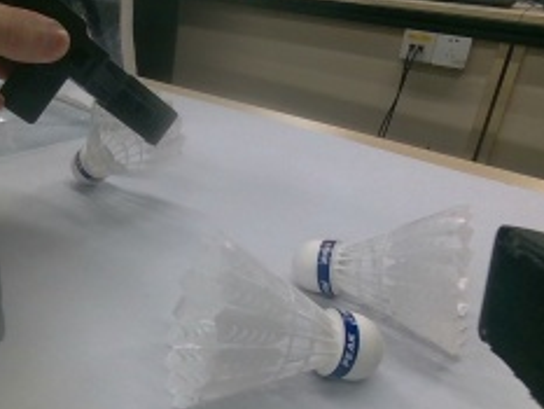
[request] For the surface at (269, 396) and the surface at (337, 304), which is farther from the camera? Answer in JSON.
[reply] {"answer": "surface at (337, 304)"}
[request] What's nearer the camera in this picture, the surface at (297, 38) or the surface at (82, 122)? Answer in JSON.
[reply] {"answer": "surface at (82, 122)"}
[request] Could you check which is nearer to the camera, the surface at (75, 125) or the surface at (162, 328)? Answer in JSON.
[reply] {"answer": "surface at (162, 328)"}
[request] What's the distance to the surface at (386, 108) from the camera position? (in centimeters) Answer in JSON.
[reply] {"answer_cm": 147.2}
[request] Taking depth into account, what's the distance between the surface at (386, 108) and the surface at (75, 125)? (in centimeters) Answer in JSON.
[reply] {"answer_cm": 116.0}
